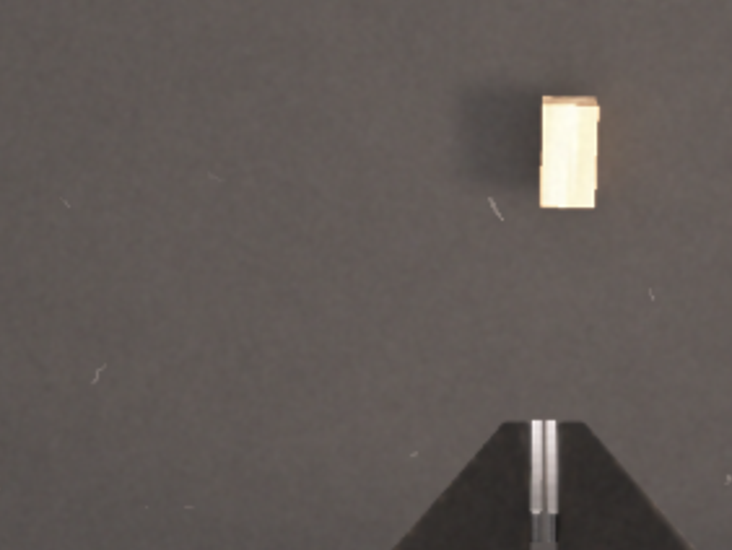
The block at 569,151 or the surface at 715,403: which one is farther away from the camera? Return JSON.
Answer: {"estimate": "surface at 715,403"}
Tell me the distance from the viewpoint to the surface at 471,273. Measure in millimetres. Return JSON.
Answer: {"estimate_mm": 347}
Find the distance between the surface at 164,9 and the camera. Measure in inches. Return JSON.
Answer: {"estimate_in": 13.0}
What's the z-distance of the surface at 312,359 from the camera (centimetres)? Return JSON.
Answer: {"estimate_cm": 37.7}
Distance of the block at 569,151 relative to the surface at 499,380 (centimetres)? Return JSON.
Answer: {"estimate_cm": 11.2}
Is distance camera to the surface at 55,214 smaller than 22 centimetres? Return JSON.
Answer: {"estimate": false}
